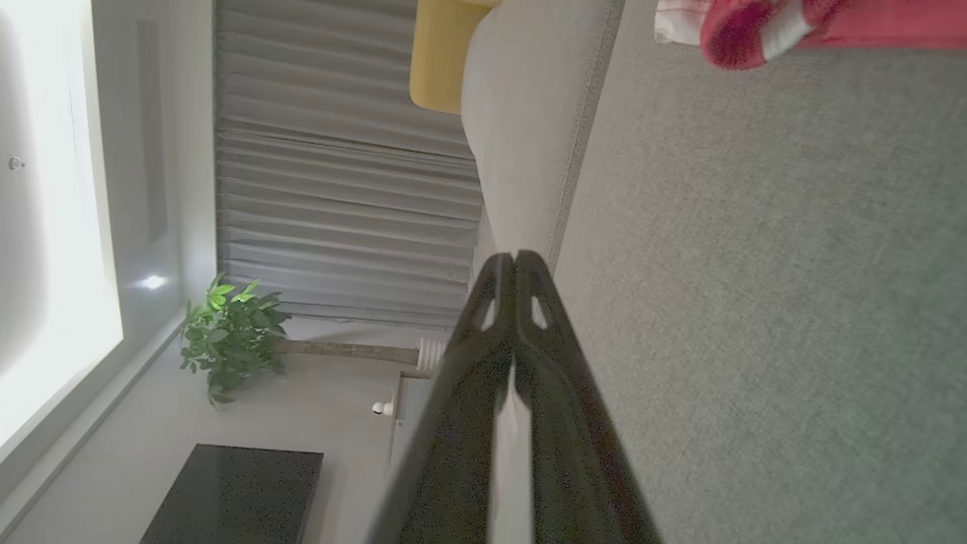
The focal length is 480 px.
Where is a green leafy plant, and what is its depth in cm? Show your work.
Pixel: (230, 329)
Edge pixels: (192, 371), (278, 300)
Span in the image = sqrt((278 - 192)^2 + (371 - 300)^2) = 112 px
Physical span: about 74.1 cm
Distance = focal length * physical span / span in the image = 480 * 74.1 / 112 = 317.6 cm
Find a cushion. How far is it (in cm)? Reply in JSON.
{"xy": [550, 73], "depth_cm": 62.8}
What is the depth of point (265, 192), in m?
3.751
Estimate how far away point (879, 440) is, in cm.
12.4
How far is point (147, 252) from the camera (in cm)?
342.1
